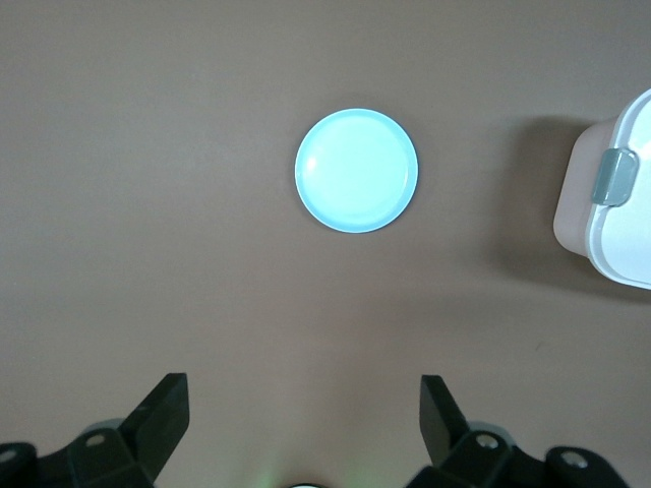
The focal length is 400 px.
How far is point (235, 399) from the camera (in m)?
0.675
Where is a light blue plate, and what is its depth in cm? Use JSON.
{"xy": [356, 160], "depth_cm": 60.7}
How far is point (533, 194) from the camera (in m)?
0.609
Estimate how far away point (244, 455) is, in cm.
69.0
